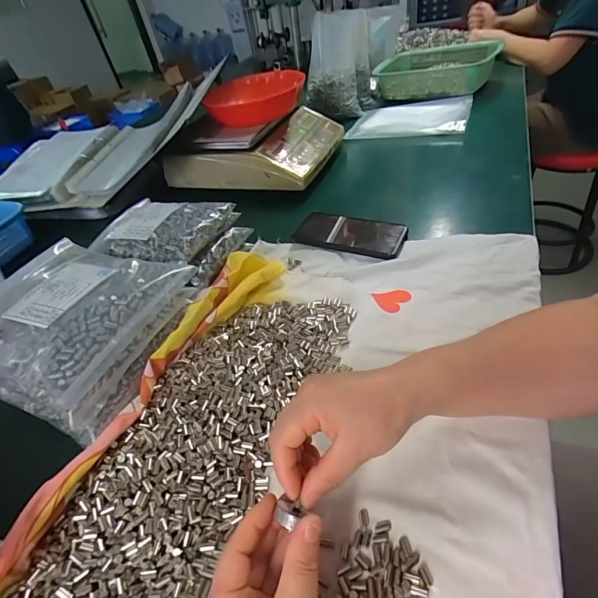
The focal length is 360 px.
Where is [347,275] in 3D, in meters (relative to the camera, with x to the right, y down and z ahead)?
(0.066, -0.032, 0.488)

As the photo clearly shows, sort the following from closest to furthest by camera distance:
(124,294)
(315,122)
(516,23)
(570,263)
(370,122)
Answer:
(124,294) < (315,122) < (370,122) < (516,23) < (570,263)

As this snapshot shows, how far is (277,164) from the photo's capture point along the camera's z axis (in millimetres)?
669

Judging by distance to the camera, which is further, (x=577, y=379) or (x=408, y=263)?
(x=408, y=263)

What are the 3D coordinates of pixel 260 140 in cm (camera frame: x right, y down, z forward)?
(-7.3, -29.8, 67.8)

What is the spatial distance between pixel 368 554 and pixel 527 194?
541mm

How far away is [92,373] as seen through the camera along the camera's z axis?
333 millimetres

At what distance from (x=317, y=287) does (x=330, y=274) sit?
0.107 ft

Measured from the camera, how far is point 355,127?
87.6cm

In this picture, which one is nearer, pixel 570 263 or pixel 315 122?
pixel 315 122

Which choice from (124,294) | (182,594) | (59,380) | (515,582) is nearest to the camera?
(515,582)

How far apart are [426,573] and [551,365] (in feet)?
0.561

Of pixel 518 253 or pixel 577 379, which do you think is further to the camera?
pixel 518 253

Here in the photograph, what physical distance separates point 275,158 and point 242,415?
490 mm

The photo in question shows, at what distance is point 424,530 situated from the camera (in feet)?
0.870

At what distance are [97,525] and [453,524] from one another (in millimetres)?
273

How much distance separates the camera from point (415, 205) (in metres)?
0.610

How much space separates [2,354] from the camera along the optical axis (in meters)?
0.343

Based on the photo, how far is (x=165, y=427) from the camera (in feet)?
1.126

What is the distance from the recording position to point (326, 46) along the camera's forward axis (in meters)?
0.910

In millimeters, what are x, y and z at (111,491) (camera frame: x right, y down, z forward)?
(-157, 160, 302)

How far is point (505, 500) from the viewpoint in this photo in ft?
0.883

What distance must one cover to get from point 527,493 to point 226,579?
221 millimetres
